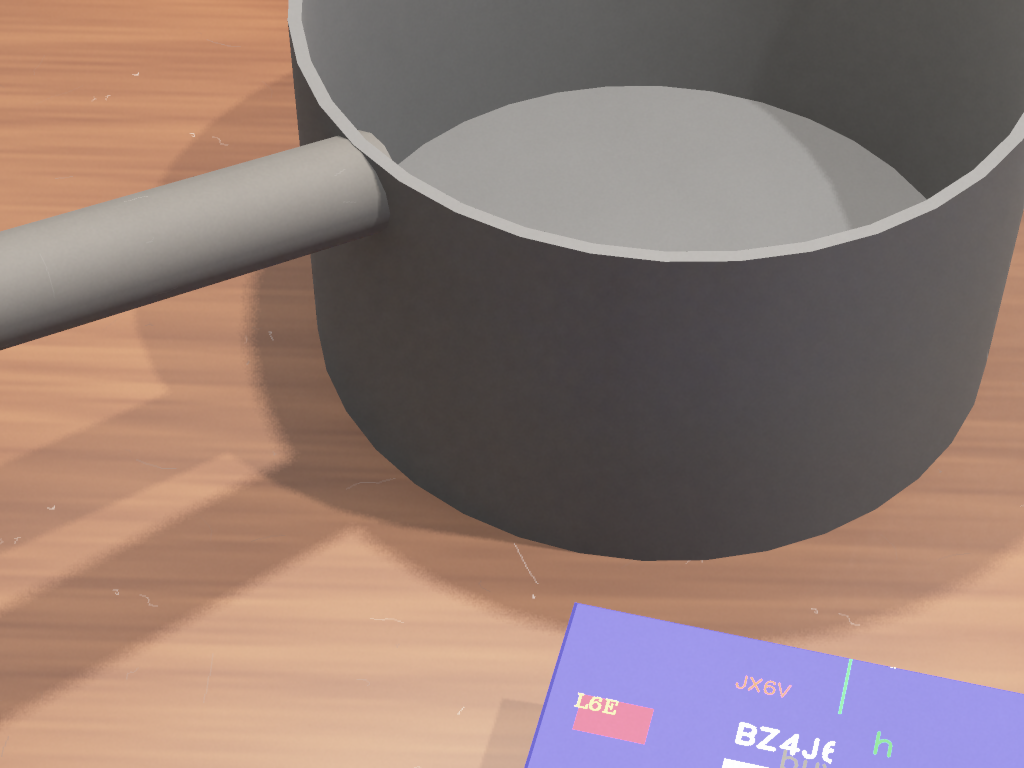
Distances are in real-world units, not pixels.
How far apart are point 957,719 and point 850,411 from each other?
8.0cm

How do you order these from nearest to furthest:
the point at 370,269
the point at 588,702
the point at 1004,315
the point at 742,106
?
the point at 588,702 → the point at 370,269 → the point at 1004,315 → the point at 742,106

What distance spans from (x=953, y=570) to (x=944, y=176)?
0.381 ft

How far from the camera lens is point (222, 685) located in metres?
0.56

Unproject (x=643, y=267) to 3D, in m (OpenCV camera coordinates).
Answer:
(0.026, -0.023, 0.523)

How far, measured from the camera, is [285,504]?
601mm

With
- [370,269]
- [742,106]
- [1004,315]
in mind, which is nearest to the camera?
[370,269]

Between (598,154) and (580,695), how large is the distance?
202 mm

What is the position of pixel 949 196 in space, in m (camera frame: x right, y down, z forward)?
(0.089, -0.038, 0.535)

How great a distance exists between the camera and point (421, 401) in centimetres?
58.2

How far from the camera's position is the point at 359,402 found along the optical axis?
24.01 inches

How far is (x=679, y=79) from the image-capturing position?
2.288 feet

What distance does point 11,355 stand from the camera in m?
0.63

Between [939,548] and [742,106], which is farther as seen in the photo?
[742,106]

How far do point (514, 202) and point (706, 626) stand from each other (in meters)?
0.14

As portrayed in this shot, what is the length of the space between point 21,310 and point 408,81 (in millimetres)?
189

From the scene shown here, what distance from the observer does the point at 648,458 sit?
1.853 feet

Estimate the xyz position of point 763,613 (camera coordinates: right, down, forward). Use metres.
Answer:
(0.056, 0.051, 0.581)

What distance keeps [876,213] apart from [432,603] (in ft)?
0.55

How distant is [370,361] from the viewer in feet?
1.94

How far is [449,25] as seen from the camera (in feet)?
2.18

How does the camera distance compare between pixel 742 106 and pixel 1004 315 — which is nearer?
pixel 1004 315
